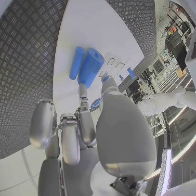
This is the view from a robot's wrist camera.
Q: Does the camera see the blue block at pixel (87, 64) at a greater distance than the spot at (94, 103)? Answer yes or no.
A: No
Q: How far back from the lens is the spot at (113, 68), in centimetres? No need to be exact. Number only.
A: 19
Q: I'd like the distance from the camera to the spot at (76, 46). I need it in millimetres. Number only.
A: 96
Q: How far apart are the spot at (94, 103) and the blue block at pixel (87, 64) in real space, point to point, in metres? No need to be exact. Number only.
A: 0.28
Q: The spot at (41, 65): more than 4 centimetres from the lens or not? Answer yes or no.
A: Yes
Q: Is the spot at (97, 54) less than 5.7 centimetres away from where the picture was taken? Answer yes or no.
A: No
